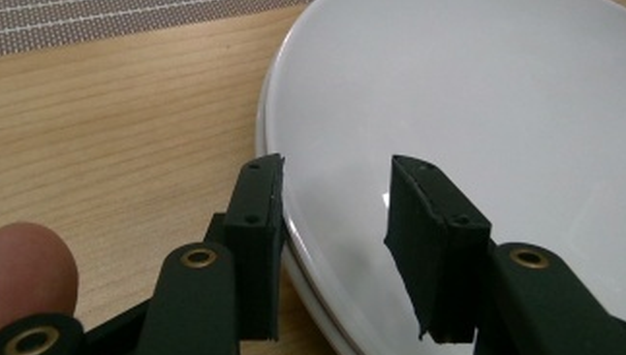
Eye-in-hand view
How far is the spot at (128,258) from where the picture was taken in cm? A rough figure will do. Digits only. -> 13
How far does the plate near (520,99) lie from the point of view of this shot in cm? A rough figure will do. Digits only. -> 19
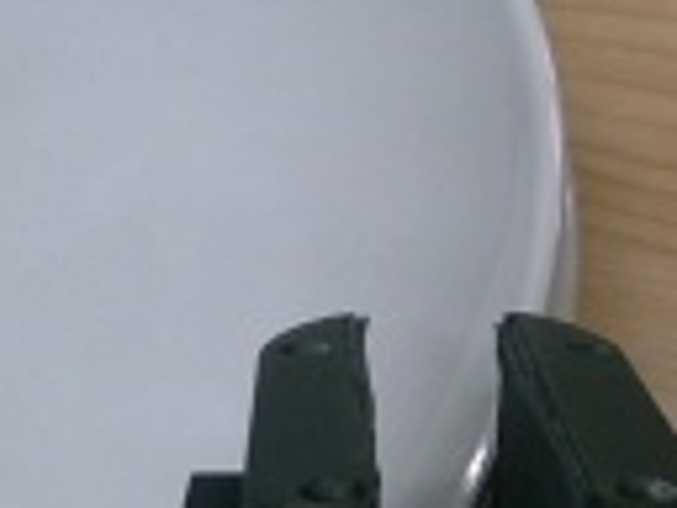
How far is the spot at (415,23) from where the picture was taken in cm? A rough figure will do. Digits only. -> 16
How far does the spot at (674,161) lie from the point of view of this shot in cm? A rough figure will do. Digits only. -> 16
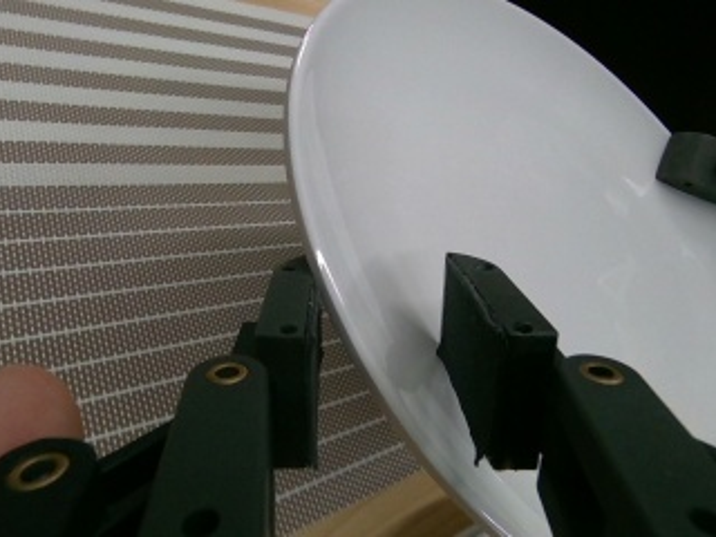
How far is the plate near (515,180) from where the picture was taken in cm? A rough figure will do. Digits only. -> 19
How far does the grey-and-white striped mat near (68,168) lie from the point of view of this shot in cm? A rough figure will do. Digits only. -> 20
